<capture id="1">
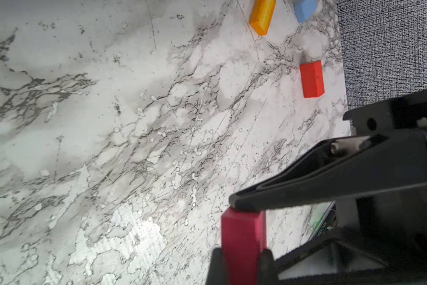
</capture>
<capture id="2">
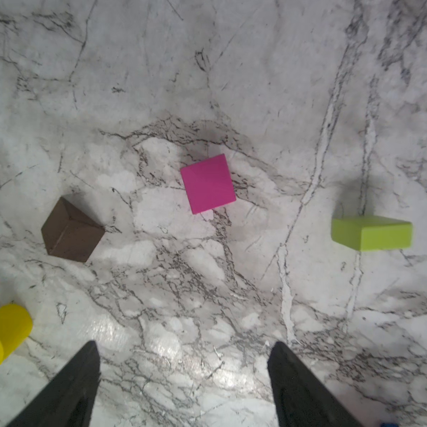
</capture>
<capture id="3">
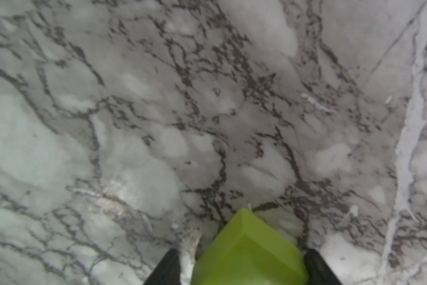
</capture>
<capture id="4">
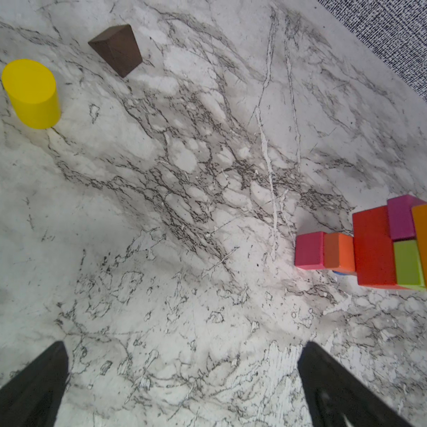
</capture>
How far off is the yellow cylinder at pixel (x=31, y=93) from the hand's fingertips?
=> 6.6 inches.
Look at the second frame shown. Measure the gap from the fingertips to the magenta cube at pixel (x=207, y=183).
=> 3.7 inches.
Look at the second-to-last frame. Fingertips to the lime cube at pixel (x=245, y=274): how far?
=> 0.5 inches.
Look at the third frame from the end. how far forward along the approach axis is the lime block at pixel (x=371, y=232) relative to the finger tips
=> 2.4 inches.
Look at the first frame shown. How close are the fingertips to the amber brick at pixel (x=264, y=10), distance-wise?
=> 12.9 inches.
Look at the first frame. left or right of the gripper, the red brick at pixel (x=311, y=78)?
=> Right.
